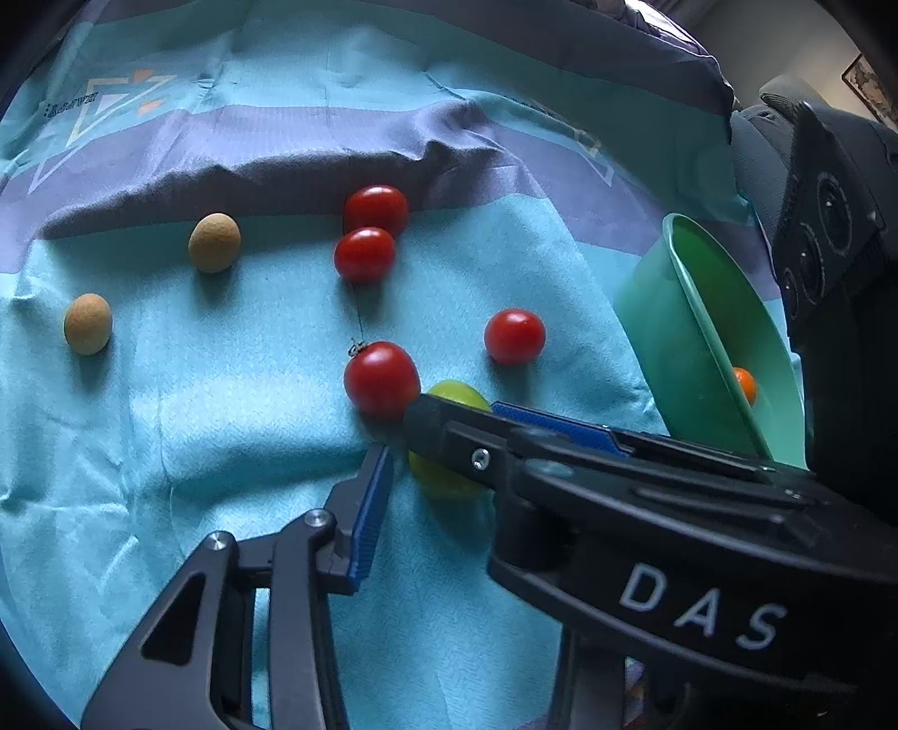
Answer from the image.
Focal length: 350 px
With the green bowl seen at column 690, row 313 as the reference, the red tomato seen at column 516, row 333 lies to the left in the picture.
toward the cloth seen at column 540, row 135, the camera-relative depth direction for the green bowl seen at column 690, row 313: farther
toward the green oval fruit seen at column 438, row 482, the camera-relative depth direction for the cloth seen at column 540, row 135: closer
